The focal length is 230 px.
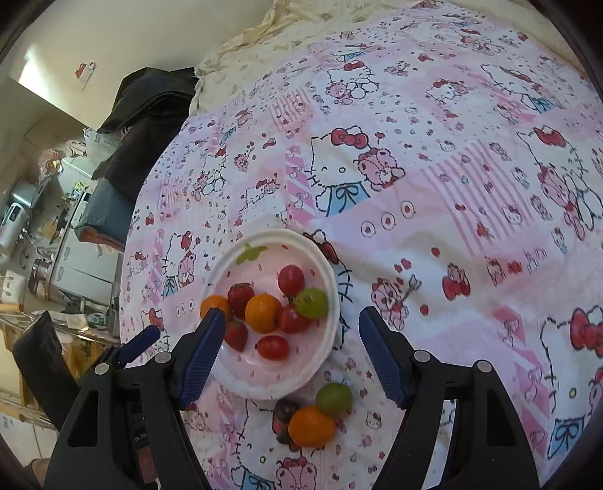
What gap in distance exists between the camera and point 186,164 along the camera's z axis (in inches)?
20.68

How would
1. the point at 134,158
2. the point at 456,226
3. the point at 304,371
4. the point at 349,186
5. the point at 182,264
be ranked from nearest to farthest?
the point at 456,226 < the point at 304,371 < the point at 349,186 < the point at 182,264 < the point at 134,158

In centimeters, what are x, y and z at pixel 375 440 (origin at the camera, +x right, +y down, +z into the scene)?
(7.4, 16.8, 14.3)

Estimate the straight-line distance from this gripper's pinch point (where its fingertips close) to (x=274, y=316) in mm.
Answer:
111

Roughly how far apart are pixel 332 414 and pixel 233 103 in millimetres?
778

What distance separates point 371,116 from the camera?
0.263m

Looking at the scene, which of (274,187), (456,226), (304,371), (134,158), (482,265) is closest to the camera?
(482,265)

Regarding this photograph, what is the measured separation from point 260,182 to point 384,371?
12.73 inches

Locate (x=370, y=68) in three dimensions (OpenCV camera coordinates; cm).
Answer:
(13.8, -32.1, 30.0)

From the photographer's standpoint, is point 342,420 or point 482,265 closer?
point 482,265

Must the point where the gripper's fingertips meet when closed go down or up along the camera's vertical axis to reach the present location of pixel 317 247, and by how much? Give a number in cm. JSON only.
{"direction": "up", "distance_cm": 3.9}

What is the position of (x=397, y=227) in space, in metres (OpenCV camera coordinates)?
(0.098, -0.022, 0.201)

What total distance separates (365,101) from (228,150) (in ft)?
0.955

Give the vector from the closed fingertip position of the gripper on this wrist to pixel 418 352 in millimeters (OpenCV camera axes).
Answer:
(47, 3, -56)

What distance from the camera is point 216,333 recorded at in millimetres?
104

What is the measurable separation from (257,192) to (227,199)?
2.73 inches

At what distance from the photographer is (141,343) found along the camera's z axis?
19.4 cm

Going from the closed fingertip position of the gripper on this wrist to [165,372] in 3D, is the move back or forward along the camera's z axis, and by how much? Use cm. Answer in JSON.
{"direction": "back", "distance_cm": 6.4}

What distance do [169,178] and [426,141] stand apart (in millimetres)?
557

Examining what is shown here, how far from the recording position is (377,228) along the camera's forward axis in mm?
213

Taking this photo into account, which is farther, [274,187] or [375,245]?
[274,187]

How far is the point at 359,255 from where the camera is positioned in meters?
0.215

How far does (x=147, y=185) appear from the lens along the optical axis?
497 mm

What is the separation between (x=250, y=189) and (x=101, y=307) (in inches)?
99.71

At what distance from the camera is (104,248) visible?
0.744 metres

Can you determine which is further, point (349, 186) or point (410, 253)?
point (349, 186)

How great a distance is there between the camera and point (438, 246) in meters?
0.172
